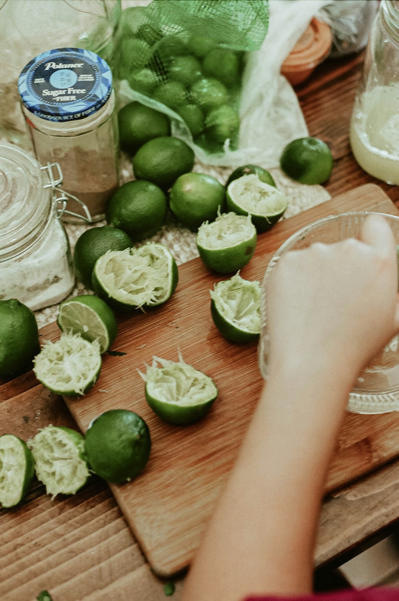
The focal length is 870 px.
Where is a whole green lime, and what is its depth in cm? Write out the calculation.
Position in the image: (118, 445)
Endpoints: (114, 482), (121, 409)
Apparent size = √((121 - 114)² + (482 - 409)²) = 73 px
Actual size ≈ 4.5 cm
Depth = focal length · actual size / apparent size = 870 · 4.5 / 73 = 53.6 cm
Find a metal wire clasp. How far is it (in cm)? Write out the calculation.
Position in the image: (64, 194)
Endpoints: (45, 166), (88, 223)
Apparent size = √((88 - 45)² + (223 - 166)²) = 71 px
Actual size ≈ 5.0 cm
Depth = focal length · actual size / apparent size = 870 · 5.0 / 71 = 61.3 cm
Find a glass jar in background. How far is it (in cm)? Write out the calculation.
Position in the image: (73, 121)
Endpoints: (54, 50), (100, 218)
Apparent size = √((100 - 54)² + (218 - 50)²) = 174 px
Actual size ≈ 12.2 cm
Depth = focal length · actual size / apparent size = 870 · 12.2 / 174 = 61.0 cm
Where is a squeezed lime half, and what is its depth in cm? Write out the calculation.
Position in the image: (136, 277)
Endpoints: (92, 283), (177, 270)
Apparent size = √((177 - 92)² + (283 - 270)²) = 86 px
Actual size ≈ 6.0 cm
Depth = focal length · actual size / apparent size = 870 · 6.0 / 86 = 60.7 cm
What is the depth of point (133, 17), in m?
0.70
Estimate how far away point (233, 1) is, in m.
0.70
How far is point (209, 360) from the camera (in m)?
0.60
